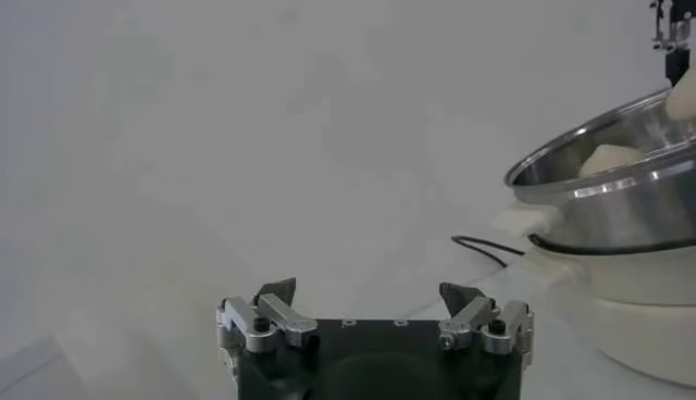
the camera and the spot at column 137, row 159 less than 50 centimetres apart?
No
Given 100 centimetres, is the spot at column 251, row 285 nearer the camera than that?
Yes
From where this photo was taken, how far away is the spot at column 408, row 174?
It's 67.6 centimetres away.
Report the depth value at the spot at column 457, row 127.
The depth is 67.7 centimetres.
